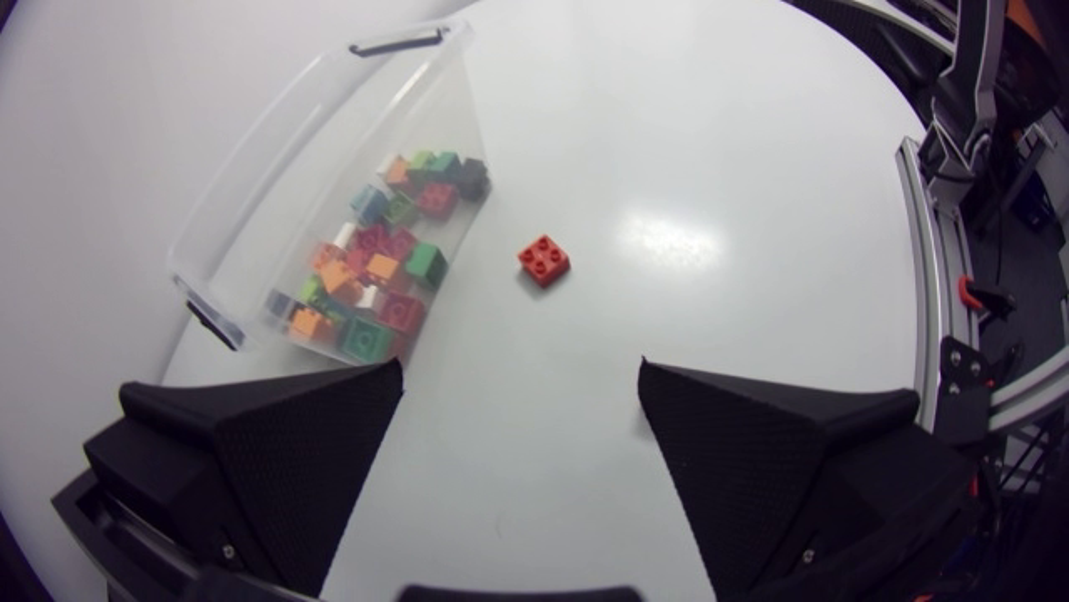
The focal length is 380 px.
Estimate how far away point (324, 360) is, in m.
0.340
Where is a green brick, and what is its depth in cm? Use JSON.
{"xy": [425, 265], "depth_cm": 31.1}
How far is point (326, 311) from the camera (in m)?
0.210
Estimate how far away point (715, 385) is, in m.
0.069
